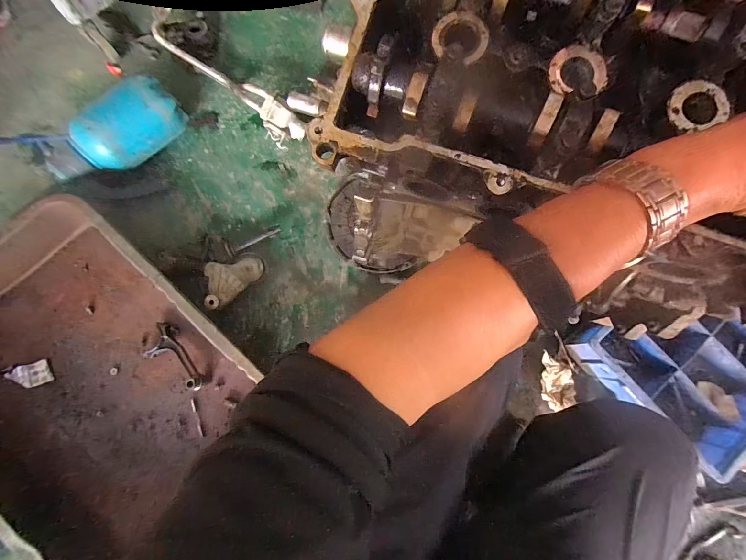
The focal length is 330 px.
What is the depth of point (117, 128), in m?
0.662
